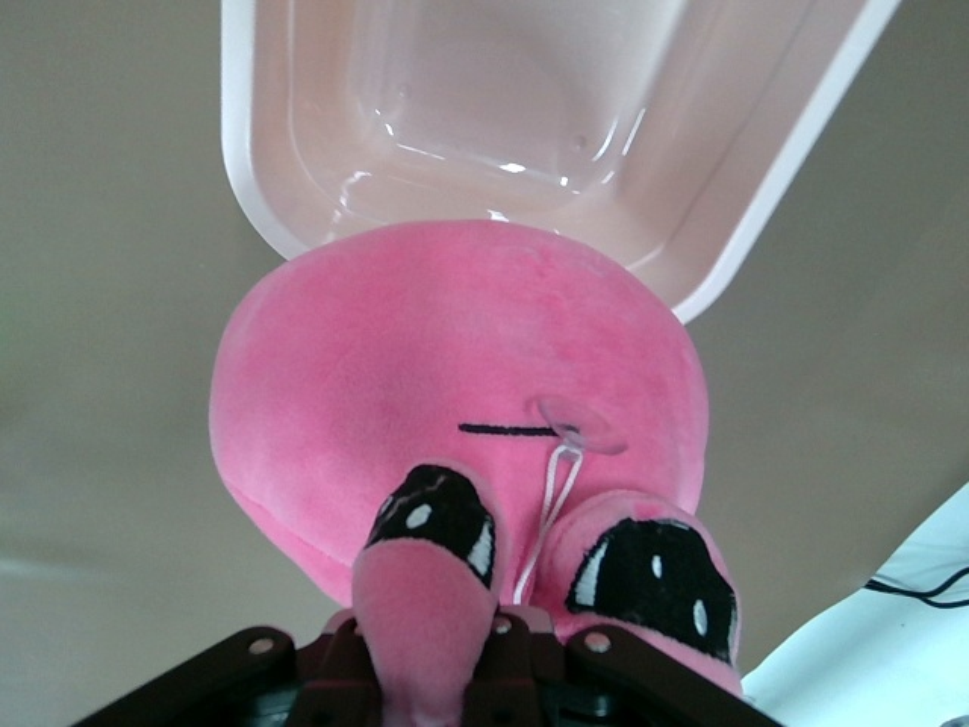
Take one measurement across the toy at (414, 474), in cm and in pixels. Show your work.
Real span: about 15.2 cm
Opposite edges: (231, 494), (704, 444)
Span in the image = sqrt((704 - 231)^2 + (494 - 444)^2) = 476 px
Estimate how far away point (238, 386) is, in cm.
18.2
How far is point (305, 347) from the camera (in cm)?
18.0
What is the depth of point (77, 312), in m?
0.45
